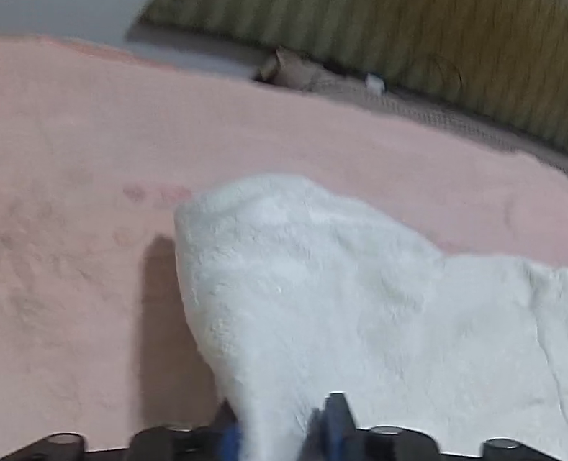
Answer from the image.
[INFO] the spot at (485, 198) vs the spot at (171, 124) closest: the spot at (171, 124)
[INFO] camera proximity the spot at (393, 5) vs the spot at (214, 130): the spot at (214, 130)
[INFO] how much farther the spot at (385, 69) is than the spot at (206, 152): 1055 mm
[INFO] straight-line distance the spot at (393, 5) to the spot at (214, 130): 1137 mm
[INFO] the spot at (376, 62) z distance from camera: 1465 mm
[INFO] the spot at (485, 198) distance from the spot at (171, 124): 340 mm
